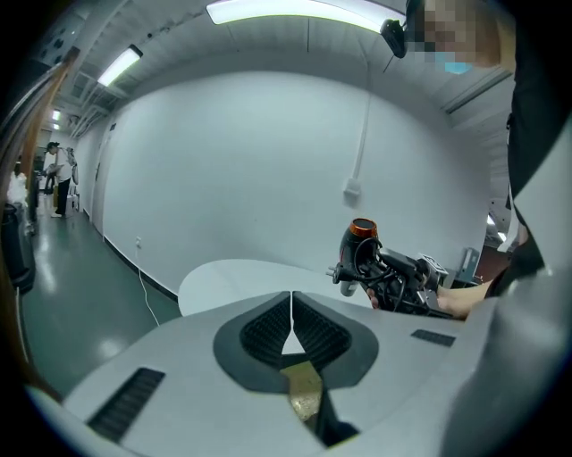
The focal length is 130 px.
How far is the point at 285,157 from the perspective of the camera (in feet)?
2.630

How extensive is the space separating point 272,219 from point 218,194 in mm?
417

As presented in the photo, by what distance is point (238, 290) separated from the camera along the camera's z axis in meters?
0.493

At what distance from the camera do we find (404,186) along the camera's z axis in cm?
75.3

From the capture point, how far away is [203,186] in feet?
2.822

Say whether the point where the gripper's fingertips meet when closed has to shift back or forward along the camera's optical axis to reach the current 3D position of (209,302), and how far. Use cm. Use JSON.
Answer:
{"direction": "forward", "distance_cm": 27.2}

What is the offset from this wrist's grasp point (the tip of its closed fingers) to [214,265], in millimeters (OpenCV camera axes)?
(-362, 133, 479)

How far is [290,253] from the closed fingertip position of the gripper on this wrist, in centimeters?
75.3

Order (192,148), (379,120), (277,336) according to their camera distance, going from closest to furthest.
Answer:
(277,336) → (379,120) → (192,148)

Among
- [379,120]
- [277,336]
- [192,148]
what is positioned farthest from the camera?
[192,148]

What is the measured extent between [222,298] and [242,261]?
0.296 metres

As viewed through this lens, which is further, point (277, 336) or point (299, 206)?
point (299, 206)

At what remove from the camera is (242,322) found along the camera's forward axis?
62 millimetres

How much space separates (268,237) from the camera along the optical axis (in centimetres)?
85.4

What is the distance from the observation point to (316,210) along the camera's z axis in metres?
0.817

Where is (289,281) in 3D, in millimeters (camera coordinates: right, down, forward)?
(7, 284, 669)

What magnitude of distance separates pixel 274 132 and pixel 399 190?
93.3 centimetres

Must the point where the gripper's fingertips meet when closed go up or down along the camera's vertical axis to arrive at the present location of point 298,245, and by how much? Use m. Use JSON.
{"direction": "down", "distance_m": 0.068}

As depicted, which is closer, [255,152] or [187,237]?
[255,152]

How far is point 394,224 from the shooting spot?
78.5cm

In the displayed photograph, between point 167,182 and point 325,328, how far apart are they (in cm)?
138.5

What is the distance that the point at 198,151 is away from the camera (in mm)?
840

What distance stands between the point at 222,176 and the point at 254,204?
31.4 centimetres

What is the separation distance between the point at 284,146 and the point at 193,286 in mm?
892

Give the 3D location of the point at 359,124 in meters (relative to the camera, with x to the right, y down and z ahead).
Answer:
(0.498, -0.712, 0.738)

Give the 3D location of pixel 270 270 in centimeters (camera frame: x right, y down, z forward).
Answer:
(-9.7, 24.0, 72.6)
